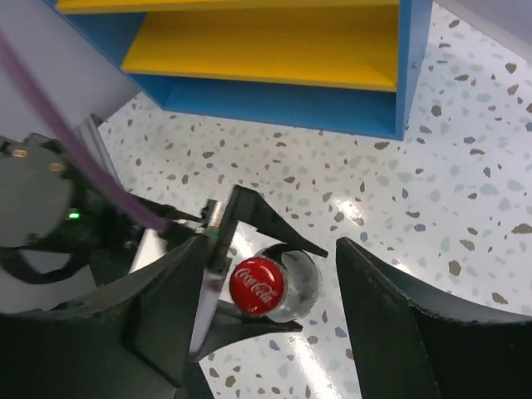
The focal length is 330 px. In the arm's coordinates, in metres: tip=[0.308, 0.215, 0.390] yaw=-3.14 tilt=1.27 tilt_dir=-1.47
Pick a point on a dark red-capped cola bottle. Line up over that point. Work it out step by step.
Dark red-capped cola bottle: at (276, 284)
Spot straight below the gripper: (351, 306)
Offset right in the image ≈ -0.003 m
Offset up in the image ≈ -0.015 m (measured in the arm's xy plane; from this camera angle, the point appears above the landing spot)
Image right, in the arm's axes = (cos(yaw), sin(yaw)) = (cos(-3.14), sin(-3.14)) = (-1.000, -0.002)
Image up, in the arm's axes = (-sin(yaw), cos(yaw)) = (0.002, -1.000)
Move = offset right × image right + offset up × image up = -0.003 × (-1.000, -0.002) + (-0.015) × (0.002, -1.000) = (0.003, 0.015) m
New position = tip + move = (0.308, 0.215) + (0.003, 0.015) = (0.311, 0.230) m
Distance to move = √(0.003² + 0.015²) = 0.015 m
Lined up before the move (within 0.02 m)? 0.015 < 0.02, so yes
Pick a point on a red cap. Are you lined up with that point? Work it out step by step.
Red cap: at (258, 278)
Spot straight below the gripper: (351, 306)
Offset right in the image ≈ -0.011 m
Offset up in the image ≈ -0.012 m (measured in the arm's xy plane; from this camera angle, the point appears above the landing spot)
Image right, in the arm's axes = (cos(yaw), sin(yaw)) = (cos(-3.14), sin(-3.14)) = (-1.000, -0.002)
Image up, in the arm's axes = (-sin(yaw), cos(yaw)) = (0.002, -1.000)
Move = offset right × image right + offset up × image up = -0.011 × (-1.000, -0.002) + (-0.012) × (0.002, -1.000) = (0.011, 0.012) m
New position = tip + move = (0.308, 0.215) + (0.011, 0.012) = (0.319, 0.227) m
Distance to move = √(0.011² + 0.012²) = 0.016 m
Lined up (within 0.02 m)? 0.016 < 0.02, so yes
